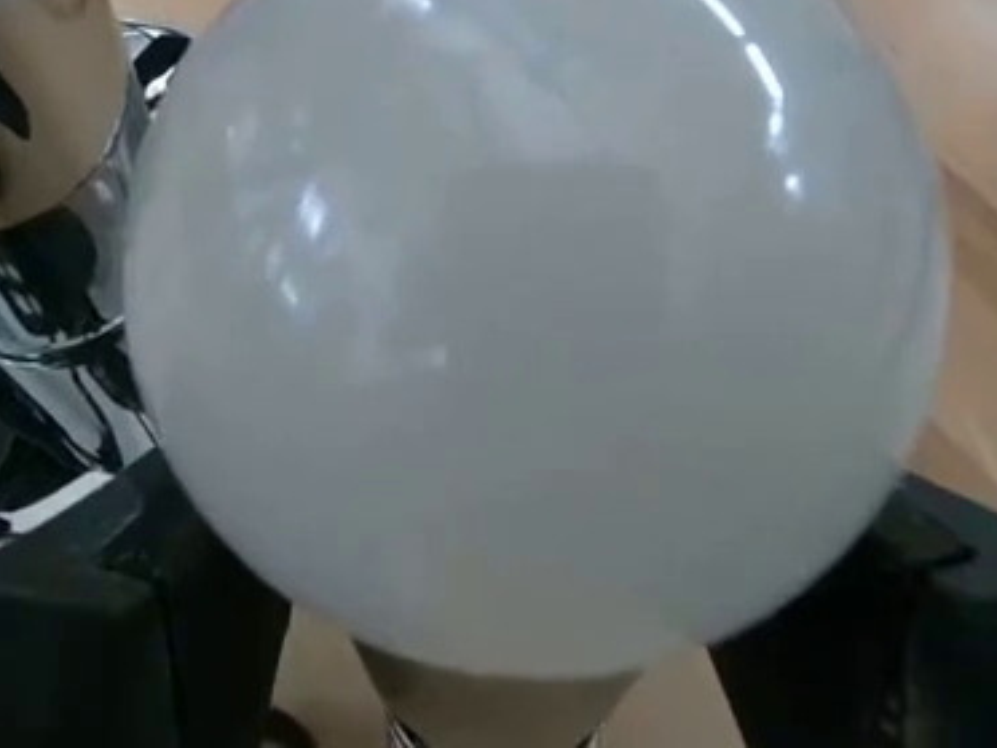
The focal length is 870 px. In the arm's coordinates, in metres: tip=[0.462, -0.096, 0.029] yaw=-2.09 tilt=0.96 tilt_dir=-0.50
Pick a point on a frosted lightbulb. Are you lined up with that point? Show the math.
Frosted lightbulb: pixel (537, 266)
Where the gripper would land if lowered straight down: (487, 409)
Gap right in the picture ≈ -0.001 m
Gap up in the picture ≈ -0.017 m, ignoring height (the point only appears above the landing spot because of the viewpoint)
Picture right, in the arm's axes = (cos(yaw), sin(yaw)) = (cos(-2.09), sin(-2.09)) = (-0.496, -0.868)
Picture up, in the arm's axes = (-sin(yaw), cos(yaw)) = (0.868, -0.496)
Move = gap right * picture right + gap up * picture up = -0.001 * (-0.496, -0.868) + (-0.017) * (0.868, -0.496) = (-0.014, 0.009) m
Goal = tip + move = (0.462, -0.096) + (-0.014, 0.009) = (0.448, -0.087) m
Distance to move = sqrt((-0.014)^2 + 0.009^2) = 0.017 m
Lined up (within 0.02 m)? 0.017 < 0.02, so yes
